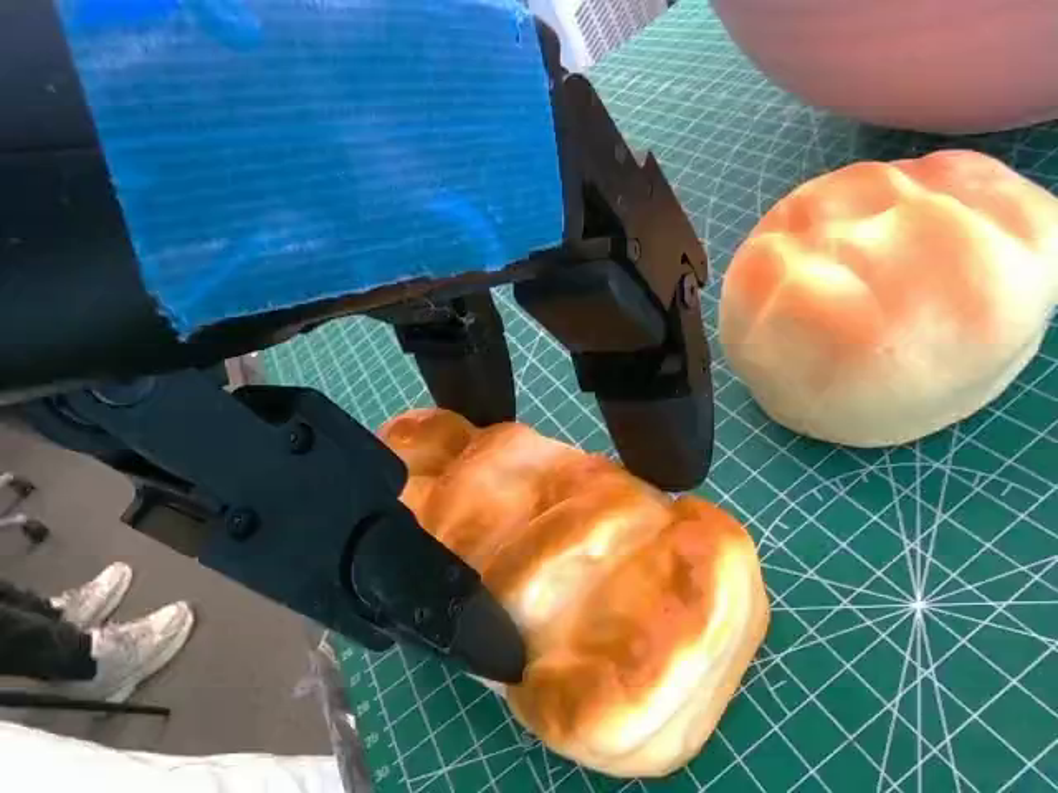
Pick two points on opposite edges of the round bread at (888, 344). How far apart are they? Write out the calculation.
True size ≈ 6.7 cm
Endpoints: (888, 164), (888, 443)
Size in the image = 443 − 164 = 279 px
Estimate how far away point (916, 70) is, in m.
0.171
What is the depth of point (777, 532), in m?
0.158
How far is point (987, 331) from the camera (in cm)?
13.1
